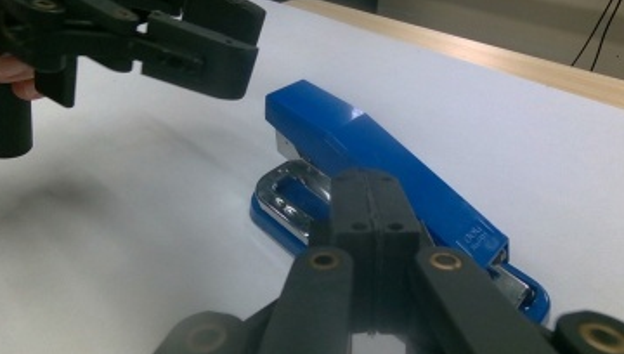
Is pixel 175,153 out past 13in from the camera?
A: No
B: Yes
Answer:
A
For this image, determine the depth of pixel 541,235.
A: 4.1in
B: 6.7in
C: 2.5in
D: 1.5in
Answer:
B
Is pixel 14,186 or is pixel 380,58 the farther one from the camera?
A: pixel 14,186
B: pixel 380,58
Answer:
B
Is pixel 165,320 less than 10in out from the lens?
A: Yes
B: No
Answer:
A
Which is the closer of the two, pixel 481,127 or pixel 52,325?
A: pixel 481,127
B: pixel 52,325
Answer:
B
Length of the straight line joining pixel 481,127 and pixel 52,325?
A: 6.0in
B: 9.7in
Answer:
B
